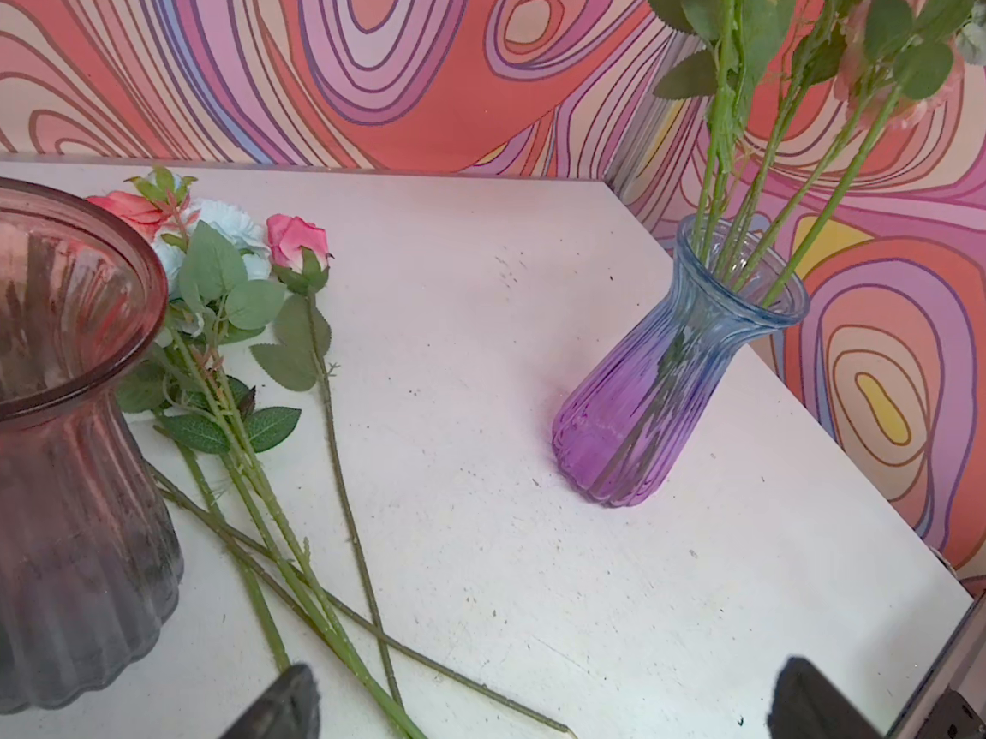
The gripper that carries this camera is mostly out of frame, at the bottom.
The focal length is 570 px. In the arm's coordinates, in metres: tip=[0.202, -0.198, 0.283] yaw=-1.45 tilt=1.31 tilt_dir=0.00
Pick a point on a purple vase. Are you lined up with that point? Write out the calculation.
Purple vase: pixel (624, 426)
Spot straight below the gripper: below the picture
Error right in the picture: about 0.151 m
Error up in the picture: about 0.256 m
Picture right, in the arm's axes = (cos(yaw), sin(yaw)) = (cos(-1.45), sin(-1.45)) = (0.121, -0.993)
Picture up, in the arm's axes = (-sin(yaw), cos(yaw)) = (0.993, 0.121)
Move = error right * picture right + error up * picture up = 0.151 * (0.121, -0.993) + 0.256 * (0.993, 0.121) = (0.272, -0.119) m
Target = tip + move = (0.202, -0.198) + (0.272, -0.119) = (0.474, -0.317) m
Length of the move = sqrt(0.272^2 + (-0.119)^2) = 0.297 m
Lined up (within 0.02 m)? 0.297 >= 0.02, so no
